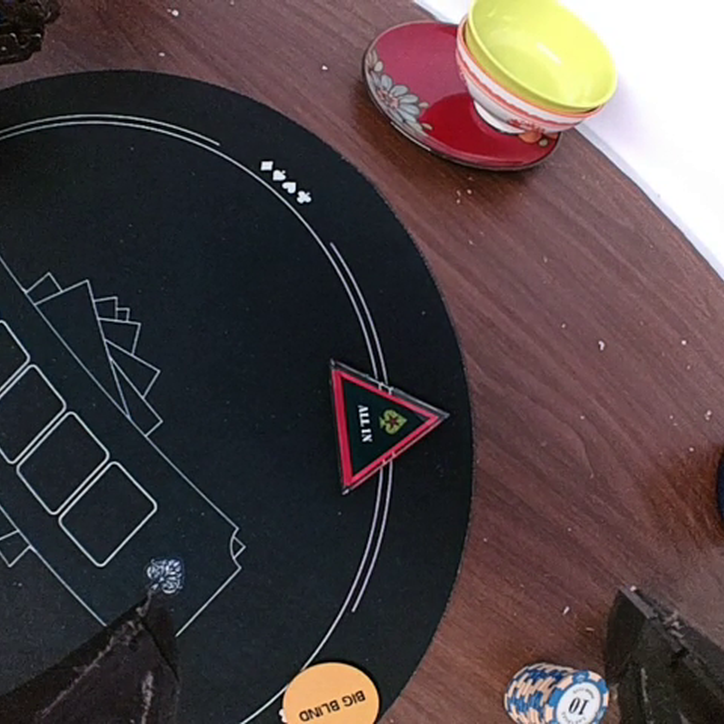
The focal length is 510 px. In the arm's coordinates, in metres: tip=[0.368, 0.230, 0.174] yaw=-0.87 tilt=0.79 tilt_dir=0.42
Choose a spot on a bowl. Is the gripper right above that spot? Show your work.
Bowl: pixel (534, 61)
Spot straight below the gripper: (311, 572)
Offset right in the image ~ 0.141 m
Offset up in the image ~ 0.332 m
Image right, in the arm's axes = (cos(yaw), sin(yaw)) = (cos(-0.87), sin(-0.87)) = (0.645, -0.764)
Image up, in the arm's axes = (-sin(yaw), cos(yaw)) = (0.764, 0.645)
Move = offset right * image right + offset up * image up = 0.141 * (0.645, -0.764) + 0.332 * (0.764, 0.645) = (0.345, 0.106) m
Target = tip + move = (0.368, 0.230) + (0.345, 0.106) = (0.713, 0.336) m
Length of the move = sqrt(0.345**2 + 0.106**2) = 0.361 m
Lined up (within 0.02 m)? 0.361 >= 0.02, so no
